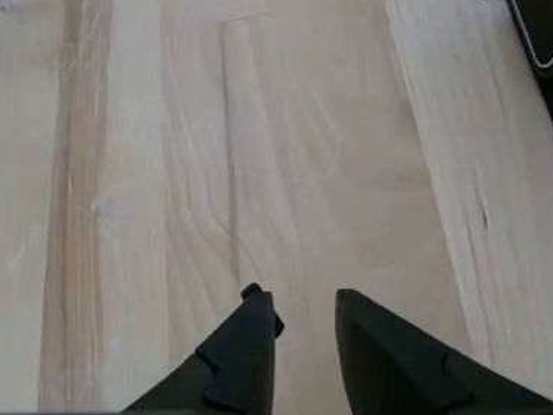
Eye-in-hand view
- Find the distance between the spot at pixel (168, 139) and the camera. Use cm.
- 18.2cm
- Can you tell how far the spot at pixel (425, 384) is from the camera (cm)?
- 6.4cm
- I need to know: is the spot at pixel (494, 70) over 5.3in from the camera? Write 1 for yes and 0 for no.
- 1
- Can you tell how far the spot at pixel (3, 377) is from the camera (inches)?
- 6.1in
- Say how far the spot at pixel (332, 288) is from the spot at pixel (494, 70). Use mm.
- 98mm
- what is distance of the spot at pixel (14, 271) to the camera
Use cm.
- 16.9cm
